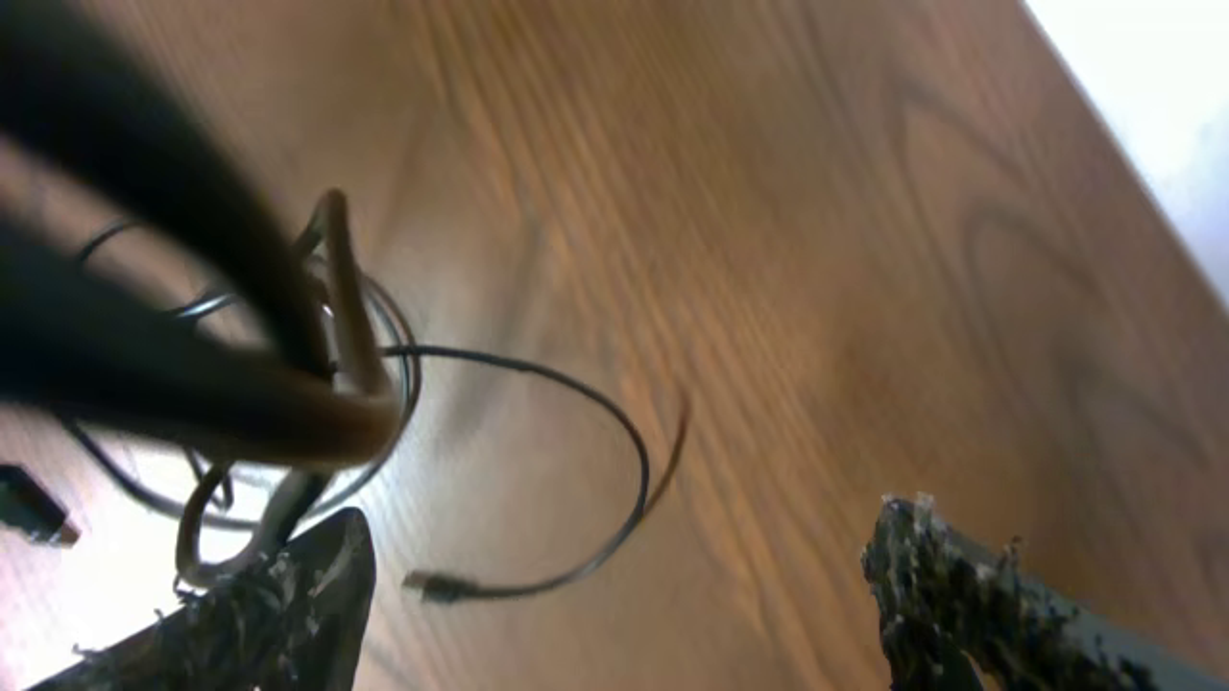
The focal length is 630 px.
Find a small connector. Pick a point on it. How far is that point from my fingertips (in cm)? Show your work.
Where the fingertips would meet: at (607, 571), depth ≈ 9.5 cm
Small connector: at (442, 588), depth ≈ 35.2 cm
Forward = object depth - fingertip depth = 35.2 - 9.5 = 25.7 cm
Right of the fingertips ≈ -9.4 cm
Down from the fingertips ≈ 10.4 cm
Distance = √(forward² + right² + down²) = √(25.7² + (-9.4)² + 10.4²) = 29.3 cm
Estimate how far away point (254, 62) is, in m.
0.371
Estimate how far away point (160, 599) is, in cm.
34.5
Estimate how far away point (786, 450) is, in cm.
36.6
